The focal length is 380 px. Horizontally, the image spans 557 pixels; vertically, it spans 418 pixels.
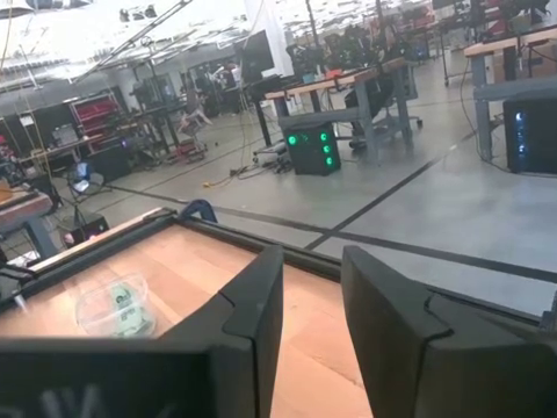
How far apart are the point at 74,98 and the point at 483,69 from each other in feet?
13.585

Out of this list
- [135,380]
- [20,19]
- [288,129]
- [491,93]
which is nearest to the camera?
[135,380]

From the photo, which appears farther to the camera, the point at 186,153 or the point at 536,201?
the point at 186,153

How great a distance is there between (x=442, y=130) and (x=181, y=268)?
3727 mm

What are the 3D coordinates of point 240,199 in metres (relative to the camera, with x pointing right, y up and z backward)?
(-0.354, 0.092, -3.500)

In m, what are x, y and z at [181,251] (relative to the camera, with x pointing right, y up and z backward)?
(-0.174, -0.076, -0.668)

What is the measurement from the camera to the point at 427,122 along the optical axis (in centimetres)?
417.5

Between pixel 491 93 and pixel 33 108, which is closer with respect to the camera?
pixel 491 93

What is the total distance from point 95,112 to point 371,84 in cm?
318.9

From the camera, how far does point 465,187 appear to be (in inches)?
101.48

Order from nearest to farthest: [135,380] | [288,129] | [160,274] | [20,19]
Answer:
[135,380]
[160,274]
[288,129]
[20,19]

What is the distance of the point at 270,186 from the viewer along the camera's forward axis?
11.769 feet

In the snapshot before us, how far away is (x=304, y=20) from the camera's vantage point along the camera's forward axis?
3.581 meters

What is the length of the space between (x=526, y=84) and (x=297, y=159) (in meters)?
1.893

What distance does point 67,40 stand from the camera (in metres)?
4.123

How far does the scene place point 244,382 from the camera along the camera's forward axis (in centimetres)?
5.5

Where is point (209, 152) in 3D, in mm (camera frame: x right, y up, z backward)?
(-918, 747, -4958)

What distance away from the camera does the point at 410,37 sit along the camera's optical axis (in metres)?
3.612

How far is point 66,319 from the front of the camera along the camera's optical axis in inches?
20.95

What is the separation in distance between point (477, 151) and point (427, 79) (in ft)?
5.139

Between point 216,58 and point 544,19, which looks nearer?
point 544,19

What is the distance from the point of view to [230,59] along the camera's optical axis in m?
4.684

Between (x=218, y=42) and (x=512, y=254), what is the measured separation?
408.7cm
